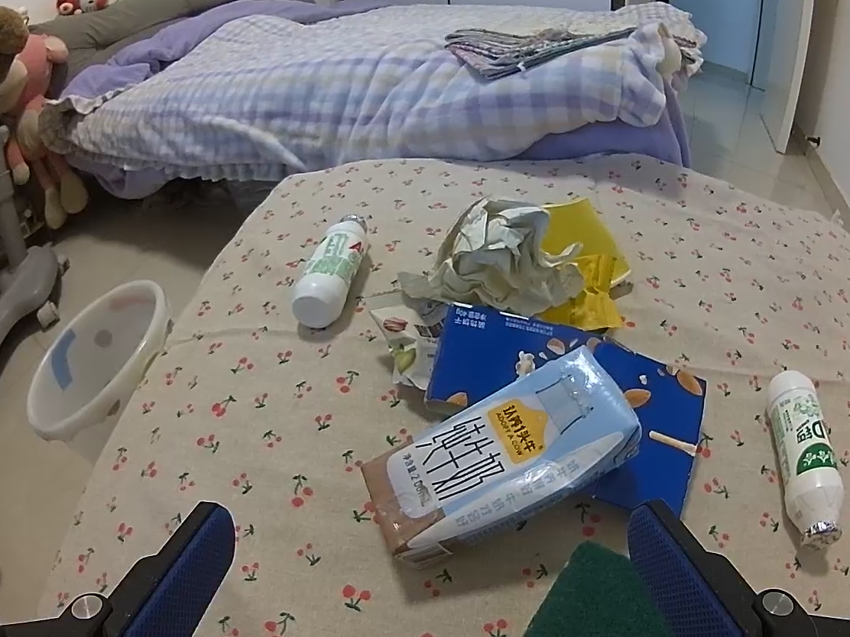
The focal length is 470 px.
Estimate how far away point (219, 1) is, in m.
1.425
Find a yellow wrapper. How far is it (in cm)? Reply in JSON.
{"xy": [584, 260], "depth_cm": 29.3}
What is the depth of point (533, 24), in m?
0.980
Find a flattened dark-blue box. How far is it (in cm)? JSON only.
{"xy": [652, 421], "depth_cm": 22.9}
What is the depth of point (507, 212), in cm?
25.1
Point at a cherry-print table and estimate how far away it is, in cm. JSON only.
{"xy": [277, 597], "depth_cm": 20.4}
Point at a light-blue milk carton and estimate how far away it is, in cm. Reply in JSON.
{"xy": [499, 453], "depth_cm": 19.8}
